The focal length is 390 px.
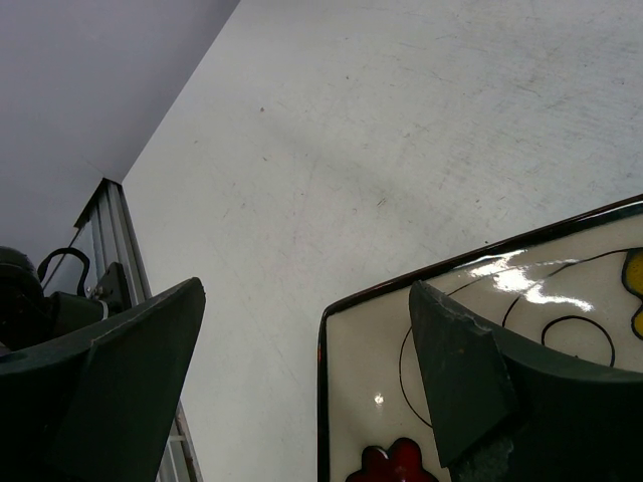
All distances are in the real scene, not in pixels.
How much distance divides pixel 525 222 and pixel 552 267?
0.106ft

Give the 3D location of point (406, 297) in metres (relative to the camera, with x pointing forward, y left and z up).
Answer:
(0.184, -0.039, -0.024)

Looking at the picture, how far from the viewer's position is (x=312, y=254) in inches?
10.08

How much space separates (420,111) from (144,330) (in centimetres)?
20.3

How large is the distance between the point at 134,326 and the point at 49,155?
61.9 centimetres

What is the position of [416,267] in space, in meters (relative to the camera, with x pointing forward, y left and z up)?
(0.201, -0.048, -0.011)

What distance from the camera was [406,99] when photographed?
0.25m

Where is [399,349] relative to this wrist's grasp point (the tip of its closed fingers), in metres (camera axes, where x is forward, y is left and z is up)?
(0.029, -0.041, -0.030)

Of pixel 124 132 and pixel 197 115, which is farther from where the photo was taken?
pixel 124 132

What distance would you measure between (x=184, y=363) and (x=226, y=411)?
14.4 centimetres

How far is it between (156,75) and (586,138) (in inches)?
23.55

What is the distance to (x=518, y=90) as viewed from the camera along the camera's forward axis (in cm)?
20.0

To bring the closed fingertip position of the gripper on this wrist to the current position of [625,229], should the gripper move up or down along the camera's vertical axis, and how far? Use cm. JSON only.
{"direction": "up", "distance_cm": 2.3}

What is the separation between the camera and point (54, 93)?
1.779 ft

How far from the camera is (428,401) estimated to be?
0.13 meters

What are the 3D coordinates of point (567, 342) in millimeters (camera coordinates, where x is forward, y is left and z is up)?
(138, -87, -34)

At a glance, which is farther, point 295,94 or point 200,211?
point 200,211

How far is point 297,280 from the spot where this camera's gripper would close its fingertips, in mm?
108

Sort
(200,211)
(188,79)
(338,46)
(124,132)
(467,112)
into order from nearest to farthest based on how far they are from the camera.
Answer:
(467,112) < (338,46) < (200,211) < (188,79) < (124,132)

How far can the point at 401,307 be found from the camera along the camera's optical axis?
18.4 centimetres

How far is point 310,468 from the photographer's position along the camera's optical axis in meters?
0.20

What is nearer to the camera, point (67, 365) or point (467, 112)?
point (67, 365)

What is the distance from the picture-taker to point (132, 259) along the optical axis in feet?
1.51

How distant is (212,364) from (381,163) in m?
0.18

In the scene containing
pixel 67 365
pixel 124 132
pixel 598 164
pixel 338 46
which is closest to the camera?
pixel 67 365

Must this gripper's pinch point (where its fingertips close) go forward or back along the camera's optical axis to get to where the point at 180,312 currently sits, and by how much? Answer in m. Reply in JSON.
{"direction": "back", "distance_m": 0.024}

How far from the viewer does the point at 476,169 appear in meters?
0.20
